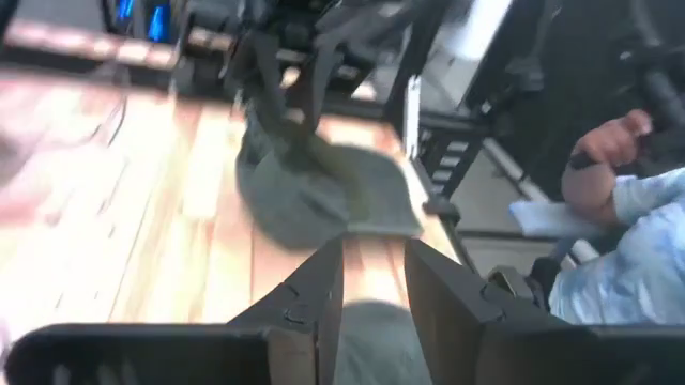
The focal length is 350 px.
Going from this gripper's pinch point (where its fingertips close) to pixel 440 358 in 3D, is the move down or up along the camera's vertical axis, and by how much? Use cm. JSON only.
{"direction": "down", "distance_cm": 1.8}

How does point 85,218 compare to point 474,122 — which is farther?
point 474,122

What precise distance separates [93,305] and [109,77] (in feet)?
1.480

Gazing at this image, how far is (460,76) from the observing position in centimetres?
349.4

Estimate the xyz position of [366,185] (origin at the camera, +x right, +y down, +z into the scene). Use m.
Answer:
(0.033, -0.015, 0.520)

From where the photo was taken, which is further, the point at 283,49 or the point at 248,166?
the point at 248,166

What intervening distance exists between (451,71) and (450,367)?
153.15 inches

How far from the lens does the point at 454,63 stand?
11.881 ft

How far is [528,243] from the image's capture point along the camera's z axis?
77.70 inches

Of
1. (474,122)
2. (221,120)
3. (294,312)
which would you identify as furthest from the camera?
(474,122)

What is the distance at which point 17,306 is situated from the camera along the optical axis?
29.8 centimetres

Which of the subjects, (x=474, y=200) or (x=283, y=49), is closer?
(x=283, y=49)

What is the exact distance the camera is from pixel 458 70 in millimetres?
3560

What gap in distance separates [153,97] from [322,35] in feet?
1.325

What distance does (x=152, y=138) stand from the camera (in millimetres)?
513

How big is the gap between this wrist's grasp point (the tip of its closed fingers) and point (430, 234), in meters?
0.412

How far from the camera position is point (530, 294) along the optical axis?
0.384 m

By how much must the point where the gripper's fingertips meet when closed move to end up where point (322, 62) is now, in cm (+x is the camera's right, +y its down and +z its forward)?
(-3.1, -14.6, 22.0)

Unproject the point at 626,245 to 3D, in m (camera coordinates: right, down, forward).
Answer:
(0.529, 0.093, 0.643)

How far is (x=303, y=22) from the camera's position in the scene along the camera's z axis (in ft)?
1.061

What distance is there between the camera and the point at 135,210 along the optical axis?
0.406 metres

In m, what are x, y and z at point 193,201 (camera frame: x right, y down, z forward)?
(-0.192, 0.007, 0.439)

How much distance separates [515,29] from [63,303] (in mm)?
3105

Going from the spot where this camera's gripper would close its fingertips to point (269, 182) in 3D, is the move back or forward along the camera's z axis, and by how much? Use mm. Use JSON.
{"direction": "forward", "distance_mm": 268}

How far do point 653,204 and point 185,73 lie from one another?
35.24 inches

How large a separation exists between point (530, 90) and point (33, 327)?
2.719 ft

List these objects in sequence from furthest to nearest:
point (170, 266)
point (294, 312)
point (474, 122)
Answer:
point (474, 122) → point (170, 266) → point (294, 312)
